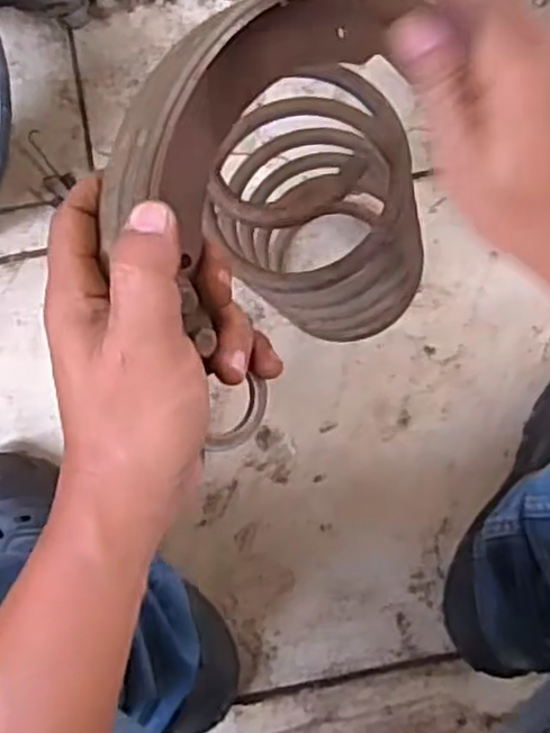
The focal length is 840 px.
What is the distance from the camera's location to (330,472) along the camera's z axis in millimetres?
758

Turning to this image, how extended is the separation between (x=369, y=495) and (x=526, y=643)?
7.26 inches

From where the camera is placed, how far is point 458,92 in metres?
0.303

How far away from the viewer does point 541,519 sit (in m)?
0.569

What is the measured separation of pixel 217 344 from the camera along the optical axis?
34.1 cm

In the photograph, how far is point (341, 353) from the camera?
760 millimetres

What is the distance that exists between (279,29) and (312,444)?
0.460 metres

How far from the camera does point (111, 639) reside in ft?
1.061

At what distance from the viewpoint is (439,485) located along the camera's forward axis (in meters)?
0.749

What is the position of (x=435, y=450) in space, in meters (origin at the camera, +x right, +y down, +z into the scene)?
(0.139, 0.067, 0.749)

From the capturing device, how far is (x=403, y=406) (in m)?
0.751

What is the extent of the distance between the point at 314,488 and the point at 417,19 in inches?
20.17

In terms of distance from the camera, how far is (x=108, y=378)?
305 millimetres

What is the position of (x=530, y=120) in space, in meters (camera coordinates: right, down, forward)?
(0.093, -0.090, 0.296)

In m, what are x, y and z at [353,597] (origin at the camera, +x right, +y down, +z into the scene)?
(0.066, 0.187, 0.751)
